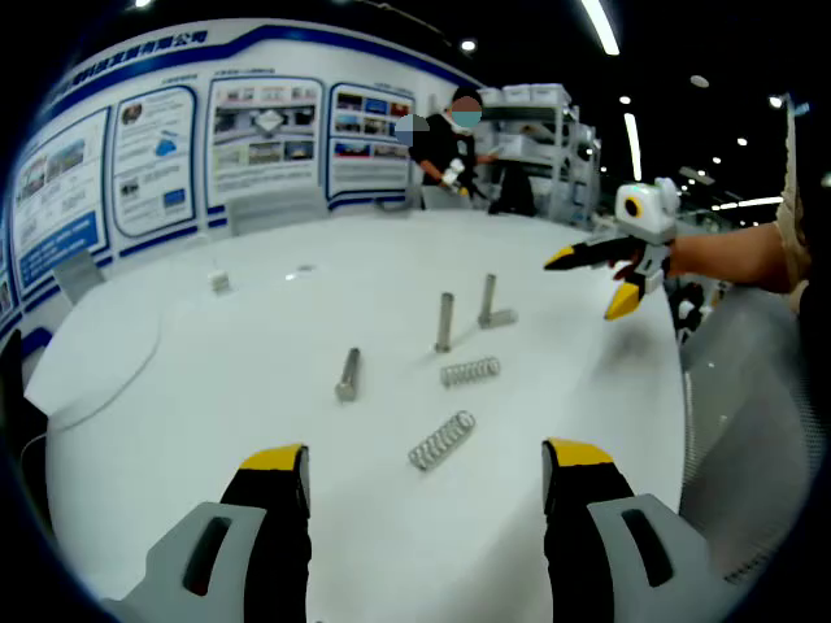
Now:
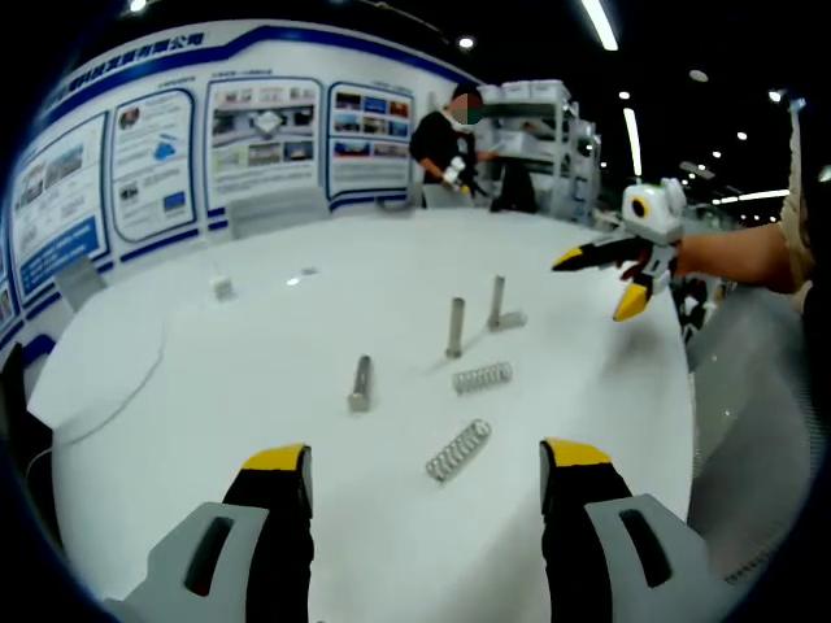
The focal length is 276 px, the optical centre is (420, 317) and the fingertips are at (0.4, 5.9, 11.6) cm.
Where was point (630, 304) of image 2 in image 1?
[622, 303]
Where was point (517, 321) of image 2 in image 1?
[508, 318]
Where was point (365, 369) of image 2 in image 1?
[354, 360]
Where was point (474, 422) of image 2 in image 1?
[459, 413]
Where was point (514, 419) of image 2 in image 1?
[502, 413]
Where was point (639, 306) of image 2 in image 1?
[631, 305]
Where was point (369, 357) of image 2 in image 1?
[359, 349]
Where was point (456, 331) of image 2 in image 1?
[445, 326]
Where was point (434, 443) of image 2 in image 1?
[419, 433]
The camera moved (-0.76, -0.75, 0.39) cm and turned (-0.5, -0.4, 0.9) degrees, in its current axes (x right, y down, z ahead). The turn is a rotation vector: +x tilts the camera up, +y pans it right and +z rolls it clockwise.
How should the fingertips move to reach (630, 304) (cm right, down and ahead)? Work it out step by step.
Same point in image 1: (622, 303)
Lens distortion: too large to triangulate
Depth by eye ≈ 21.3 cm
Right of the camera ≈ 20.6 cm
Down from the camera ≈ -1.3 cm
From the fingertips = (right, down, depth) - fingertips = (20.6, -1.3, 21.3) - (0.4, 5.9, 11.6) = (20.2, -7.2, 9.7) cm
If I closed now, would that point be between the fingertips? no
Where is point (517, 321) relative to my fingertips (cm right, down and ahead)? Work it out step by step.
Same point in image 1: (508, 318)
Lens distortion: small
Corrected for the turn = (508, 318) rotated by (0.5, 0.4, -0.9) degrees = (510, 314)
Parallax in x = 510 - 517 = -7 px, too small to triangulate
Depth by eye ≈ 31.8 cm
Right of the camera ≈ 11.7 cm
Down from the camera ≈ 0.4 cm
From the fingertips = (right, down, depth) - fingertips = (11.7, 0.4, 31.8) - (0.4, 5.9, 11.6) = (11.3, -5.5, 20.2) cm
If I closed now, would that point be between the fingertips? no
